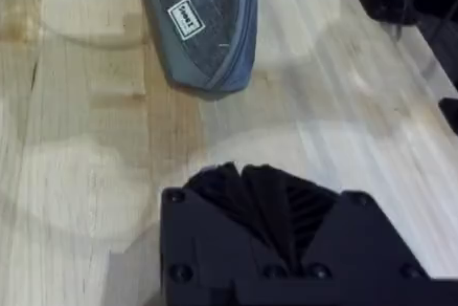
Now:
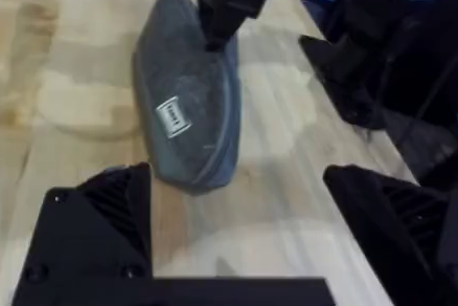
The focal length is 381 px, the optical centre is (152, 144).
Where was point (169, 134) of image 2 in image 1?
[182, 37]
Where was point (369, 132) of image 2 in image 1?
[399, 28]
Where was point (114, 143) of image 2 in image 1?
[124, 52]
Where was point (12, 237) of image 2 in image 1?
[29, 143]
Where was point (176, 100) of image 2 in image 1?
[188, 0]
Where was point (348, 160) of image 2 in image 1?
[374, 59]
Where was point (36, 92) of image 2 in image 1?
[38, 4]
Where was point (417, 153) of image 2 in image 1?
[449, 59]
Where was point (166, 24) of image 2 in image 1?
out of view
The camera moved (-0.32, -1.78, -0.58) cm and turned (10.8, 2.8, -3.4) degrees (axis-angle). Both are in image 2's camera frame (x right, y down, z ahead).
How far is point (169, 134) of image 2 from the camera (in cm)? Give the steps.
Match in image 1: (182, 37)
Lens distortion: small
Corrected for the turn = (182, 37) rotated by (-10.8, -2.8, 3.4) degrees = (167, 113)
Disparity in y = 113 - 134 = -21 px
Pixels from centre = 113 - 144 = -31 px
Depth = (focal length × move down - pixels from centre × move ahead) / disparity = (381 × (-1.78) - (-31) × (-0.58)) / (-21) = (-678.18 - 17.98) / (-21) = -696.16 / (-21) = 33.2 cm
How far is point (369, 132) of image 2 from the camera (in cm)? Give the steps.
Match in image 1: (399, 28)
Lens distortion: small
Corrected for the turn = (399, 28) rotated by (-10.8, -2.8, 3.4) degrees = (370, 118)
Disparity in y = 118 - 132 = -14 px
Pixels from centre = 118 - 144 = -26 px
Depth = (focal length × move down - pixels from centre × move ahead) / disparity = (381 × (-1.78) - (-26) × (-0.58)) / (-14) = (-678.18 - 15.08) / (-14) = -693.26 / (-14) = 49.5 cm
